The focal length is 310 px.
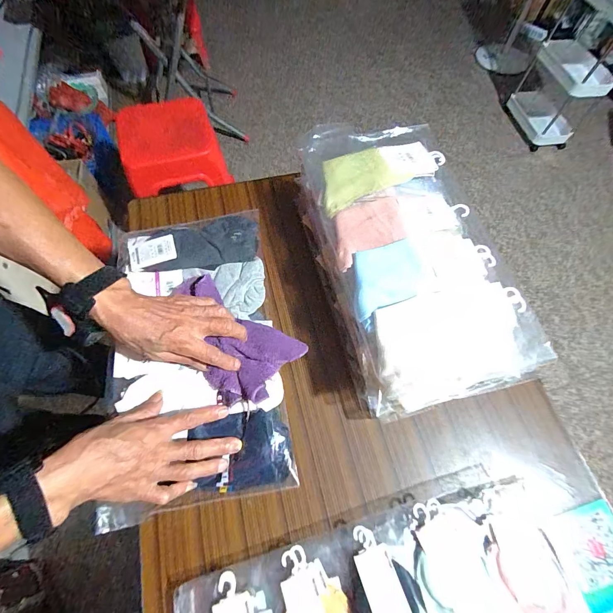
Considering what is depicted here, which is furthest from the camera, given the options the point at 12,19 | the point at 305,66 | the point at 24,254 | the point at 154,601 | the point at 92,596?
the point at 305,66

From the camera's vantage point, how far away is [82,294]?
13.43 inches

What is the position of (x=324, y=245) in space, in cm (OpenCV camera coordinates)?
(3.0, -10.4, 53.4)

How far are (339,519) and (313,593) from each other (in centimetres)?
7.6

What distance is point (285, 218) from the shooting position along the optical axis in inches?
23.20

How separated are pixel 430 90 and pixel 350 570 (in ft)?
8.240

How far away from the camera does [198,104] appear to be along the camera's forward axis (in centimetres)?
115.4

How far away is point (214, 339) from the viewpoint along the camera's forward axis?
423mm

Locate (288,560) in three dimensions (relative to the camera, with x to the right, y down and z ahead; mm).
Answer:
(-20, 288, 354)

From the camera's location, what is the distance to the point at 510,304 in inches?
16.23

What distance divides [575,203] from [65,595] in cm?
263.1

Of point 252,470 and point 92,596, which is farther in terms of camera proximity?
point 92,596

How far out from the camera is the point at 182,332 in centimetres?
38.2

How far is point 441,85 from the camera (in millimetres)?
2065

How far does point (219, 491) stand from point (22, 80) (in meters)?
1.748

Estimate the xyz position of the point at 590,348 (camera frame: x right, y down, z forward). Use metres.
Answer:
(1.186, 0.175, 1.303)

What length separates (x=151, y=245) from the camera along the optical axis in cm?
52.2

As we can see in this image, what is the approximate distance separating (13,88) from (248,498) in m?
1.779

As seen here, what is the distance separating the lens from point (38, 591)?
845 mm

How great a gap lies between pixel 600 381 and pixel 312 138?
4.835 ft

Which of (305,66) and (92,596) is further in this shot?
(305,66)

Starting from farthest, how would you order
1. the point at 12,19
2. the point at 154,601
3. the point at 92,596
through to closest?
the point at 12,19 > the point at 92,596 > the point at 154,601

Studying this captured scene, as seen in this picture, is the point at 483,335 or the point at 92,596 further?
the point at 92,596
